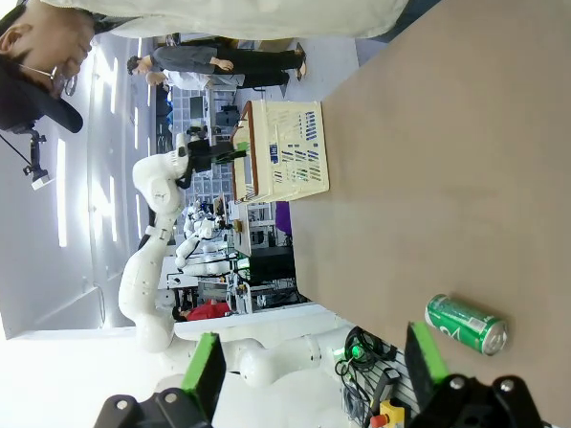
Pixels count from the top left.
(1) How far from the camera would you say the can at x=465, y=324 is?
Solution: 403 mm
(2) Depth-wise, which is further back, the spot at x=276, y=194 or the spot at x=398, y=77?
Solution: the spot at x=276, y=194
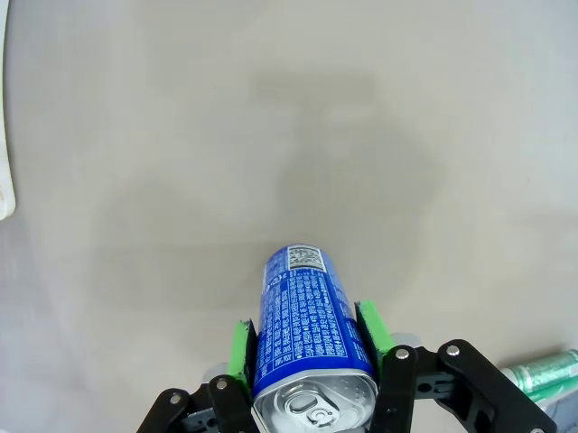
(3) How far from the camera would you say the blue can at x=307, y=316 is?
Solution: 125 mm
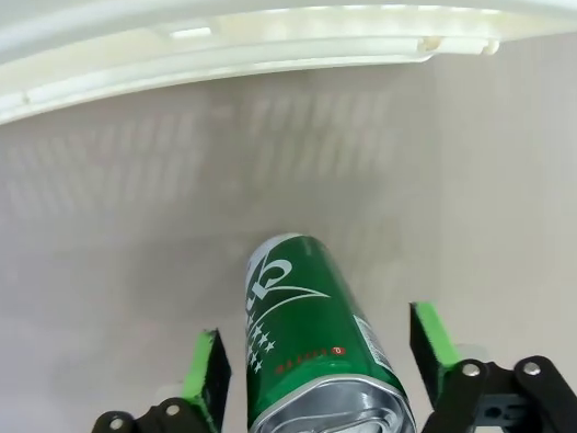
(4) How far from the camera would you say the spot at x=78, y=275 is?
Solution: 225 mm
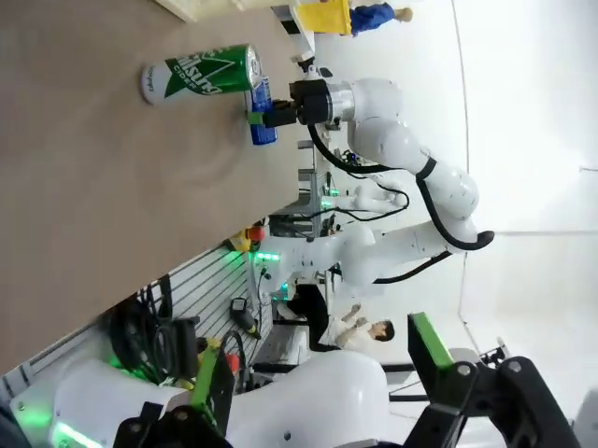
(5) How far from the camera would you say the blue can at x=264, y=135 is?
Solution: 672 mm
